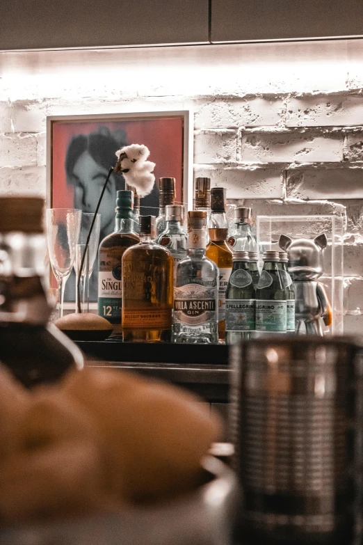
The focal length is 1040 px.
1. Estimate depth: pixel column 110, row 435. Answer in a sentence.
The picture puts pixel column 110, row 435 at a depth of 0.93 metres.
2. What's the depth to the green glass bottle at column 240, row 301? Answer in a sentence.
The distance from the camera to the green glass bottle at column 240, row 301 is 1.94 metres.
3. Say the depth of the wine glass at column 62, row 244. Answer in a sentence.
The wine glass at column 62, row 244 sits 2.09 metres from the camera.
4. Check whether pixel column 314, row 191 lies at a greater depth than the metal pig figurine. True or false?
true
